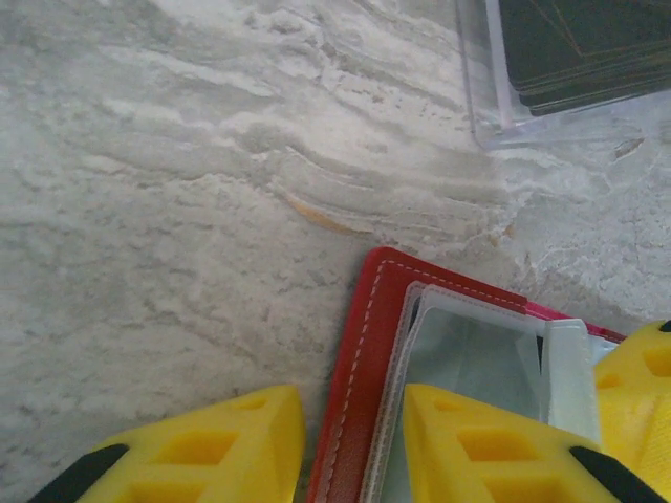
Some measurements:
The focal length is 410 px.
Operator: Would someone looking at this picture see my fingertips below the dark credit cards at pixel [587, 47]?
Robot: Yes.
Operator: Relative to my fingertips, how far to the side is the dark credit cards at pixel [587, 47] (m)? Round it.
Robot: 0.06 meters to the right.
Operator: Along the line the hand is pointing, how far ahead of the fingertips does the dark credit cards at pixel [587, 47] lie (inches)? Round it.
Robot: About 2 inches.
